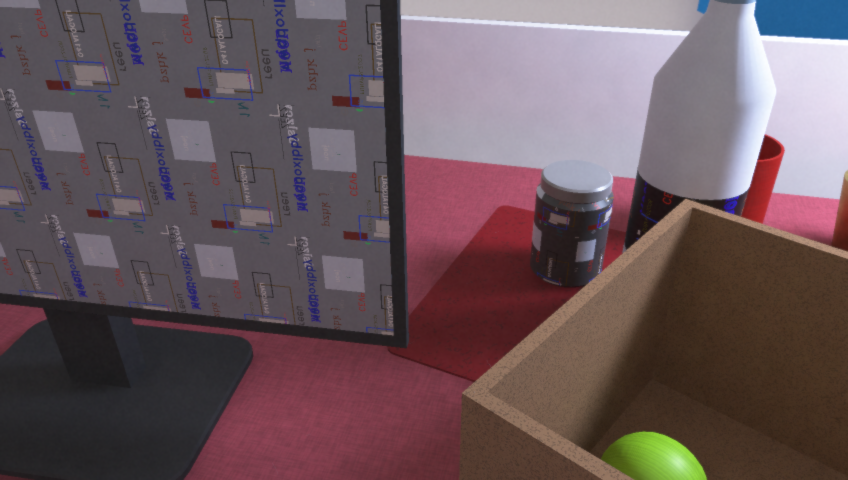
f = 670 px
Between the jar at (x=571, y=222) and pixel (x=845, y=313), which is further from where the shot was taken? That's the jar at (x=571, y=222).
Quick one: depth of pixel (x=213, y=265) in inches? It's about 18.1 inches away.
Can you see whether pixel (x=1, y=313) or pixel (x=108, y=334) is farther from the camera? Pixel (x=1, y=313) is further away.
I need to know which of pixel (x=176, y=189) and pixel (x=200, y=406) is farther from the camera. Pixel (x=200, y=406), I'd say.
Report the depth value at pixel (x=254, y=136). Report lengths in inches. Approximately 15.8 inches.
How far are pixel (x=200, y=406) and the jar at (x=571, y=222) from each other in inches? Estimated: 14.4 inches.
